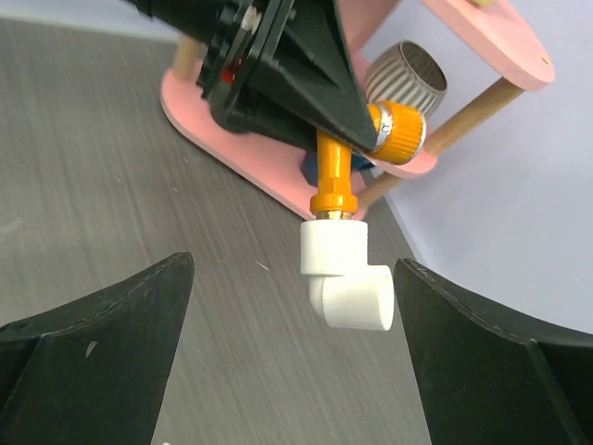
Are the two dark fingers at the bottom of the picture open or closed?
They are open.

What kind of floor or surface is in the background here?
It is a grey surface that looks like wood flooring, next to a pale wall.

fingertips to the white elbow pipe fitting at (x=347, y=278) under 0.03 metres?
no

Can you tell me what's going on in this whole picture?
A black gripper at the top holds an orange pipe piece with a white elbow on its lower end. Two dark fingers reach in from the bottom, on either side of the white part. Behind them is a pink shelf with round wooden posts, holding a ribbed grey container.

